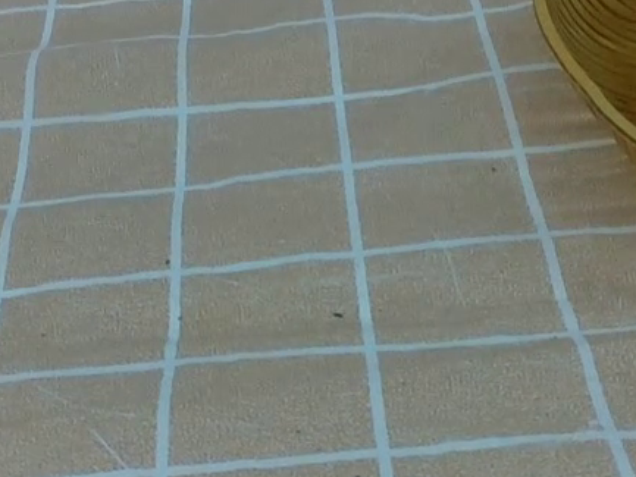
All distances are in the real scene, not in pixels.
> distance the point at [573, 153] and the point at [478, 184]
2.9 centimetres
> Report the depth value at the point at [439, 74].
40.8 centimetres
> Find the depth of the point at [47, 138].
39.7 centimetres
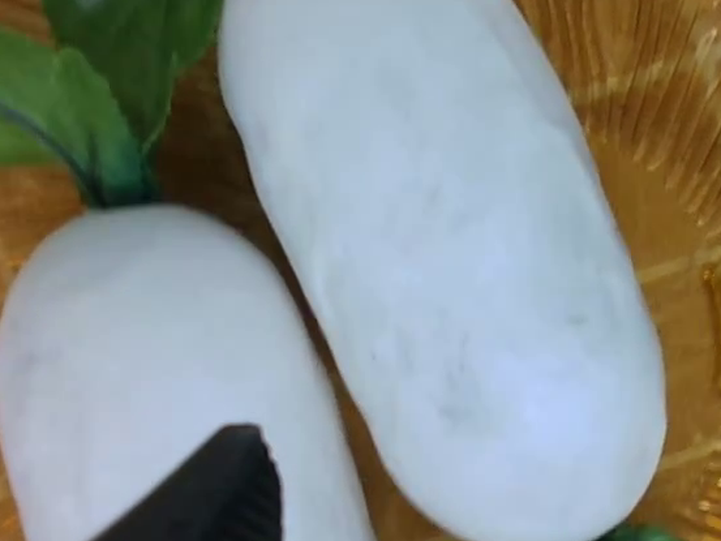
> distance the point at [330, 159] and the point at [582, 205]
4.0 centimetres
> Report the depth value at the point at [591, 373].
17.8 centimetres
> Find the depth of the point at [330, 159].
17.9 centimetres
